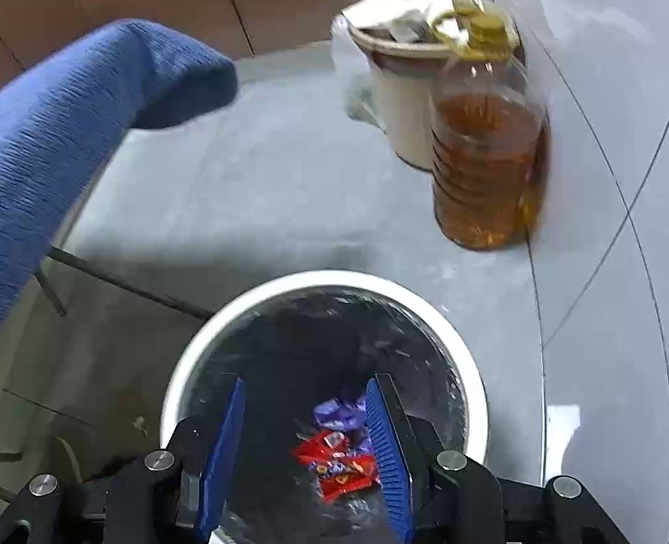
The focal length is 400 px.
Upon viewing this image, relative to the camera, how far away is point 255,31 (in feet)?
2.888

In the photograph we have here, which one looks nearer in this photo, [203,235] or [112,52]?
[112,52]

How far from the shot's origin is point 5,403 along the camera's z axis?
0.631 meters

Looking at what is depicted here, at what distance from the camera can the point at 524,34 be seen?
0.461 m

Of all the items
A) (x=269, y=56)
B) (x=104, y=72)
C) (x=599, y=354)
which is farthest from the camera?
(x=269, y=56)

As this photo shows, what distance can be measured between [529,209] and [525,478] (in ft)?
1.266

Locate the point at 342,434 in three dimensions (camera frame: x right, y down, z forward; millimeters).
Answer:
(11, 173, 399)

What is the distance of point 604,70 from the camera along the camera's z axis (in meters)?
0.252

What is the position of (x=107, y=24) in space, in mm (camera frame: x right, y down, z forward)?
(-629, -724, 830)

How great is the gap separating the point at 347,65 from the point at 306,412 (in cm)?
65.2

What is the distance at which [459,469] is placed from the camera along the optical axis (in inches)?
2.88

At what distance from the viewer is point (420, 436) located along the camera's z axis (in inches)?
3.51

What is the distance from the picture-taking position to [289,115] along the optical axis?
905 millimetres

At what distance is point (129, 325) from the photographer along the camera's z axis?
674 mm

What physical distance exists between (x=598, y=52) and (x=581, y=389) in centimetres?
32.8

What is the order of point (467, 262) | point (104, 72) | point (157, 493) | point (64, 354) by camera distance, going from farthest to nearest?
point (64, 354) → point (467, 262) → point (104, 72) → point (157, 493)

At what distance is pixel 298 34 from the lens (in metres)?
0.884

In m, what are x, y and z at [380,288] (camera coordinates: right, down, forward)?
(0.036, 0.012, 0.307)

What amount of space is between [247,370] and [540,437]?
1.264ft

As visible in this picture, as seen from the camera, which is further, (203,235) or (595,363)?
(203,235)

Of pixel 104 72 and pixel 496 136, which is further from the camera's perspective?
pixel 496 136

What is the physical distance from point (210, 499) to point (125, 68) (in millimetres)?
349

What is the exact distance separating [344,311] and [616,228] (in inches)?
10.02
